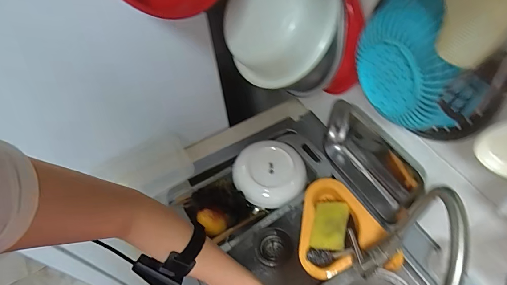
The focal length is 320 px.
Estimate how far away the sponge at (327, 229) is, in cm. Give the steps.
Opposite edges: (334, 200), (325, 251)
Physical size: about 11.7 cm
Apparent size = sqrt((334 - 325)^2 + (251 - 200)^2) = 52 px
Distance = focal length * physical size / apparent size = 320 * 11.7 / 52 = 72.0 cm
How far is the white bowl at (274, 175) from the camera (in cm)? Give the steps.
Opposite edges: (231, 174), (307, 174)
Physical size: about 19.7 cm
Apparent size = 307 - 231 = 76 px
Distance = focal length * physical size / apparent size = 320 * 19.7 / 76 = 82.9 cm
